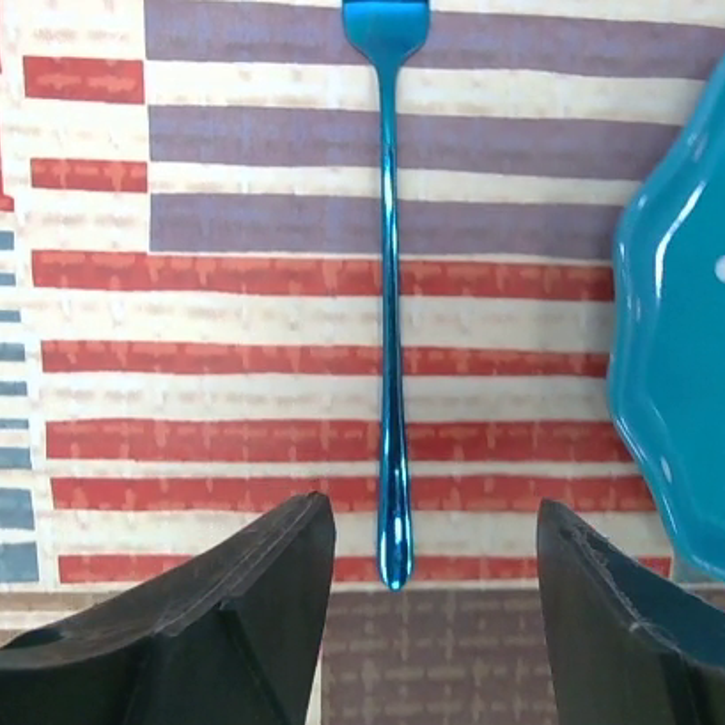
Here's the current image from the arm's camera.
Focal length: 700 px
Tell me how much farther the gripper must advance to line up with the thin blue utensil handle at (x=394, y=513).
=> 3.7 centimetres
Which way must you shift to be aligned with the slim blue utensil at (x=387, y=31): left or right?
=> Left
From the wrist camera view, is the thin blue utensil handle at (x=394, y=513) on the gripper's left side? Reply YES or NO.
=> YES
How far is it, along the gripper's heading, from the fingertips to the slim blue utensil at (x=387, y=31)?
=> 12.2 centimetres
